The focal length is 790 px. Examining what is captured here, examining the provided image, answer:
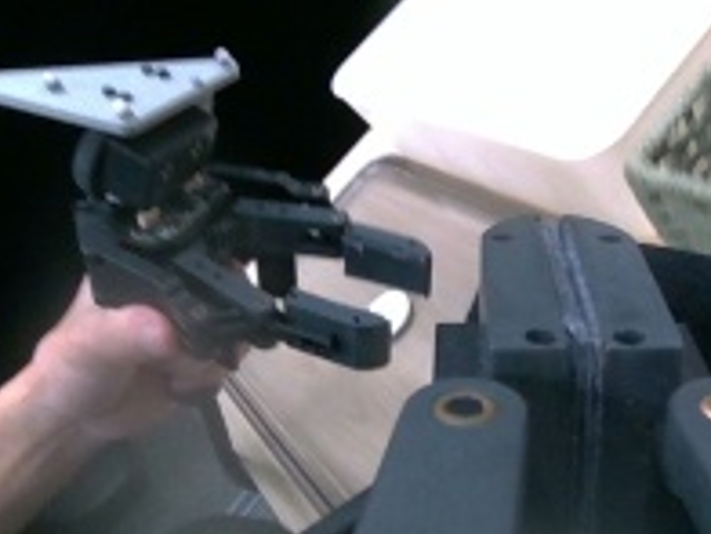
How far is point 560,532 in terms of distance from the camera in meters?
0.084

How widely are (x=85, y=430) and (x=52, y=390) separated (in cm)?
3.7

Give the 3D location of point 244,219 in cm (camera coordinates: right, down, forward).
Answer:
(-4.5, -2.1, 34.9)

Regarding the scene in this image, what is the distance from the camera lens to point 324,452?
45.3cm

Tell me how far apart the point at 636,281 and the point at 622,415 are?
0.018 meters

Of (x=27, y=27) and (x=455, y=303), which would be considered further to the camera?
(x=27, y=27)

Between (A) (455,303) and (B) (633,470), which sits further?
(A) (455,303)

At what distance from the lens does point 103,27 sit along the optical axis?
4.159 ft

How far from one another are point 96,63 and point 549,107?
1.009 m

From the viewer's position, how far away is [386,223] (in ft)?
1.832

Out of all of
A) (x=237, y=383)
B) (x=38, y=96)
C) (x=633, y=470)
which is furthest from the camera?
(x=237, y=383)

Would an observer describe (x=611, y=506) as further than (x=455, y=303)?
No

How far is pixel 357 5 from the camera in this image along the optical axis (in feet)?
4.717

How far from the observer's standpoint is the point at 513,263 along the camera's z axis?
0.101m

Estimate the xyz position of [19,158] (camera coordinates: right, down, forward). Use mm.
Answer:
(-495, -166, 1271)

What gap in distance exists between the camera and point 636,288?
0.087m

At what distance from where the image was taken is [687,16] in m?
0.408

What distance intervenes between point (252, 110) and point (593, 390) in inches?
54.09

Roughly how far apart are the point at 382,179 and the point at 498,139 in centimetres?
20.4

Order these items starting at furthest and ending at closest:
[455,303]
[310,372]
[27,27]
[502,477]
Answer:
[27,27] > [310,372] > [455,303] > [502,477]

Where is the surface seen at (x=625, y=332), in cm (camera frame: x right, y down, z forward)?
(2.8, 0.7, 8.0)

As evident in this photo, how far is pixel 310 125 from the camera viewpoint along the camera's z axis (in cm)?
146.5

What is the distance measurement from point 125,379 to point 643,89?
270 millimetres
